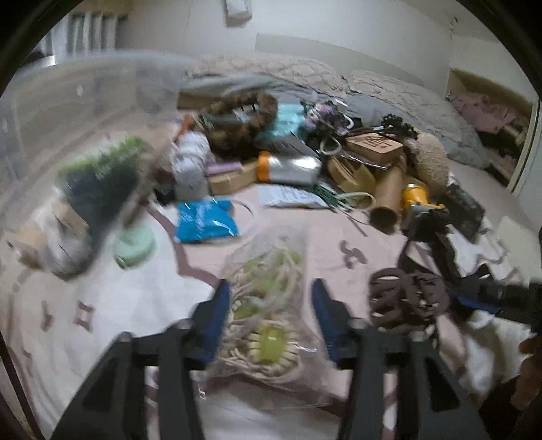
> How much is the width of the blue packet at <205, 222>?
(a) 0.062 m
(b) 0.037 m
(a)
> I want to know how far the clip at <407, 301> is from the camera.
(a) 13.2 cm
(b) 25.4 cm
(a)
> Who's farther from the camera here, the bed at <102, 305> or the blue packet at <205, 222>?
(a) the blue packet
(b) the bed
(a)
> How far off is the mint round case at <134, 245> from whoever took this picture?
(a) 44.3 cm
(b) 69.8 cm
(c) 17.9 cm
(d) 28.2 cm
(c)
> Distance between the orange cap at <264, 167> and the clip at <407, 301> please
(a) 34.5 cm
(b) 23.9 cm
(b)
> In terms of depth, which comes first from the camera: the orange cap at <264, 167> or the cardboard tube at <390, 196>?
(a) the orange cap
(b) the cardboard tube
(b)
